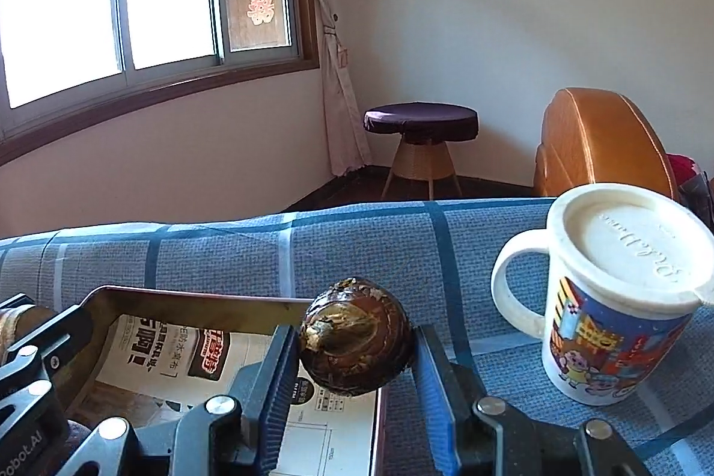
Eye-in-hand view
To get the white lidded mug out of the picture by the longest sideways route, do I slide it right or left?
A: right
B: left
B

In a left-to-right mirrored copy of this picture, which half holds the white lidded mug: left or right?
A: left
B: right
A

